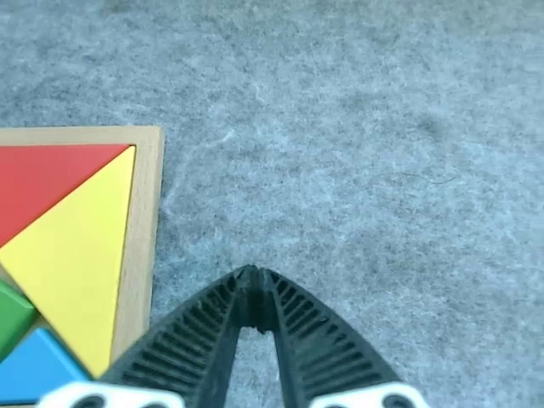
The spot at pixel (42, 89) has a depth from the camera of 185 mm.
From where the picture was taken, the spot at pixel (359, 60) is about 199 mm away.
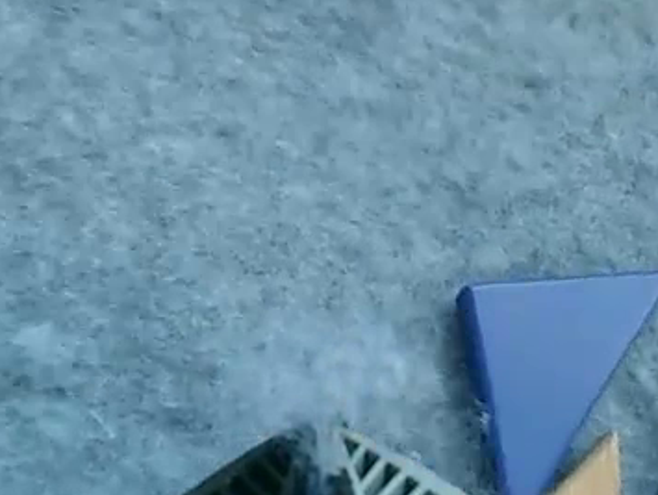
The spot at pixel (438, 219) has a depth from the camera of 177 mm.
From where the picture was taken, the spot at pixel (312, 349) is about 163 mm away.
